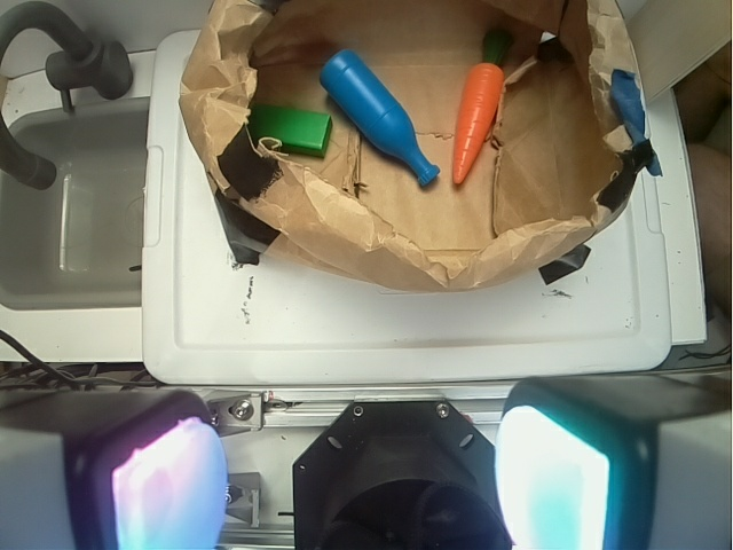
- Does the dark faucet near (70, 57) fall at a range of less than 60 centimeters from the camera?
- yes
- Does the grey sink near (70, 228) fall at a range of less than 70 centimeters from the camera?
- yes
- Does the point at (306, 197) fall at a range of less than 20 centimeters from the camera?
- yes
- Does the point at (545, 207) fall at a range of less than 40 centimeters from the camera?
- yes
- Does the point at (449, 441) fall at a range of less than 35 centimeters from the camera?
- yes
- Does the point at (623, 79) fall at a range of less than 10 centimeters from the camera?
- no
